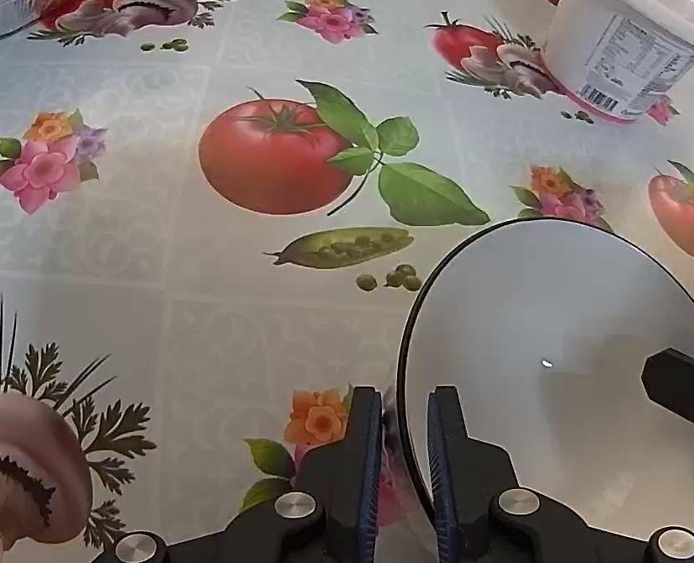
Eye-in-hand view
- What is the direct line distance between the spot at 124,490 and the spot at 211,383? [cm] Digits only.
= 4.7
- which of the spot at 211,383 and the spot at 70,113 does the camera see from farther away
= spot at 70,113
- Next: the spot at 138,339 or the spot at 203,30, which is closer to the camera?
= spot at 138,339
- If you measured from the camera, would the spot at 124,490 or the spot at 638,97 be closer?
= spot at 124,490
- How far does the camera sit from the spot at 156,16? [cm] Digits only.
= 25.5
